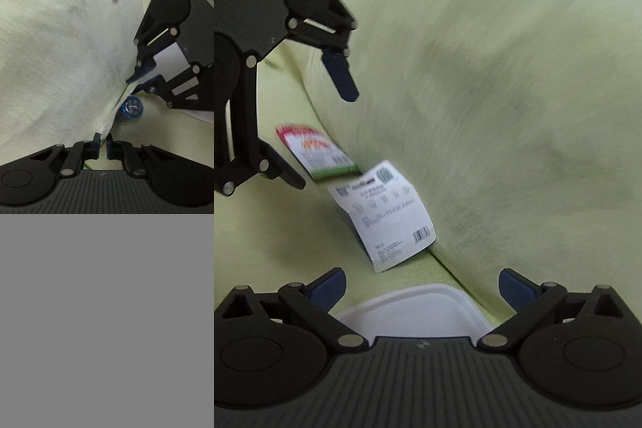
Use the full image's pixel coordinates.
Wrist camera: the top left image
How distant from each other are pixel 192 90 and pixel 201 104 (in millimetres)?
15

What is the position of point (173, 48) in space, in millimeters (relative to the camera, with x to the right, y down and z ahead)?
(148, -130, 222)

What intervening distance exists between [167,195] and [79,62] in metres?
0.17

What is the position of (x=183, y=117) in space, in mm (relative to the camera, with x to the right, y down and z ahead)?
(114, 16, 159)

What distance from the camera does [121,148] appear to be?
0.326 ft

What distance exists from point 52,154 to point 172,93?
0.12m

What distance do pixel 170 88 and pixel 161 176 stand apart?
85 mm

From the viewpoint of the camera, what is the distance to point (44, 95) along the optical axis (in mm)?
142

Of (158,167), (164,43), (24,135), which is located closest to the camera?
(158,167)

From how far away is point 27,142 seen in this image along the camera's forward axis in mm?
140

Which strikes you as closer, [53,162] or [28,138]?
[53,162]

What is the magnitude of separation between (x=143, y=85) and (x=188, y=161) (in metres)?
0.10

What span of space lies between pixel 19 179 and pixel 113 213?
49mm

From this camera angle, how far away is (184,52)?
0.08 m

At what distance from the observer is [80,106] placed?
18.1cm

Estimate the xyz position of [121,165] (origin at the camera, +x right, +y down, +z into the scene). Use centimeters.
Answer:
(2.3, 9.3, 18.0)

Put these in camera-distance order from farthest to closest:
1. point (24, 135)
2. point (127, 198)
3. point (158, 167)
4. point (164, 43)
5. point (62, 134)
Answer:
point (62, 134)
point (24, 135)
point (164, 43)
point (158, 167)
point (127, 198)

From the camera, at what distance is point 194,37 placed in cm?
6.6

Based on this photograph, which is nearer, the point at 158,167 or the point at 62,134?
the point at 158,167

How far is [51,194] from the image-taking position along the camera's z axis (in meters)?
0.04

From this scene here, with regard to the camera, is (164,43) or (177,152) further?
(177,152)

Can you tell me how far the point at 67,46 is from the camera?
0.14 m

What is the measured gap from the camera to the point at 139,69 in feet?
0.46
